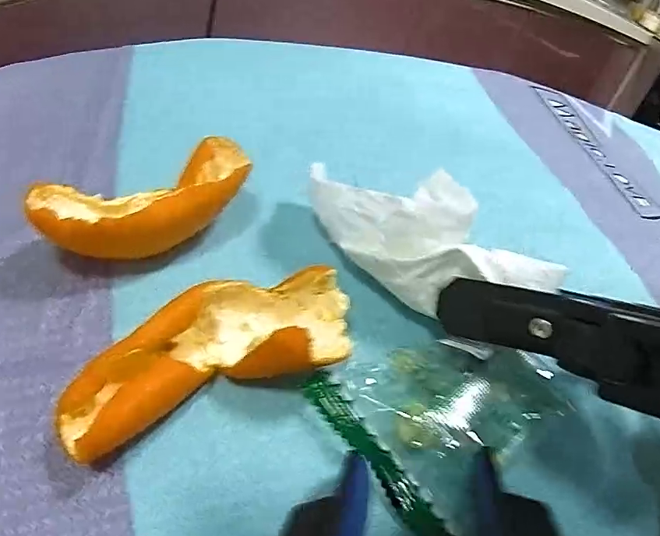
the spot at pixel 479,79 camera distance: 34 cm
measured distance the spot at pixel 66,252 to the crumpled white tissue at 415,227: 12 cm
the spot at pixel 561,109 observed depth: 36 cm
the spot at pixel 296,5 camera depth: 55 cm
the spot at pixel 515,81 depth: 36 cm
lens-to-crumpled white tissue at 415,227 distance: 15 cm
